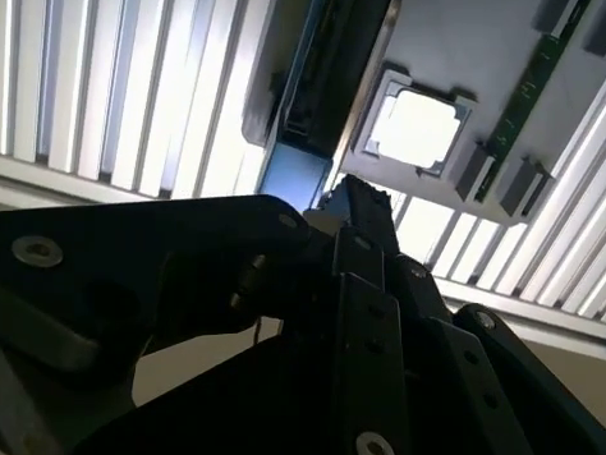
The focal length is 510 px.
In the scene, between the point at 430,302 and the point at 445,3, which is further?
the point at 445,3

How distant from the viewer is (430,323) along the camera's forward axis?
100 millimetres

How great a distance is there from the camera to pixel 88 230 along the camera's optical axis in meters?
0.09

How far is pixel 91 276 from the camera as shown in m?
0.08

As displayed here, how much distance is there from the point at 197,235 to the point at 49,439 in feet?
0.14

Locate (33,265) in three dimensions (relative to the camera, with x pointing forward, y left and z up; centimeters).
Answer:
(7.5, 3.8, -0.5)

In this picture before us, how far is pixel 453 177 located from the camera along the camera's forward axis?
33.0 centimetres

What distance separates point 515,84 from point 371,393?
0.28 meters

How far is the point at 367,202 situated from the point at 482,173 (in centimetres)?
18.2

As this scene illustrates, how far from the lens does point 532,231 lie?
36.0 cm

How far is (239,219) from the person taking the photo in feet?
0.35

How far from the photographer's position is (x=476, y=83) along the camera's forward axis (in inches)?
11.89

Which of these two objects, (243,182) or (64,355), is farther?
(243,182)

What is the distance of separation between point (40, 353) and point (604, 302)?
0.43 m

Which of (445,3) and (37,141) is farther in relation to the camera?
(37,141)

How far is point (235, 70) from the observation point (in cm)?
31.0

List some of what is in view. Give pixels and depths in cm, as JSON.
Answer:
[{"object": "fixture", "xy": [469, 41], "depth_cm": 29.1}, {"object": "slats", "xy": [86, 53], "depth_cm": 30.8}]

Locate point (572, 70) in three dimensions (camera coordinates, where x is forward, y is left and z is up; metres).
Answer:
(0.296, -0.164, 0.095)
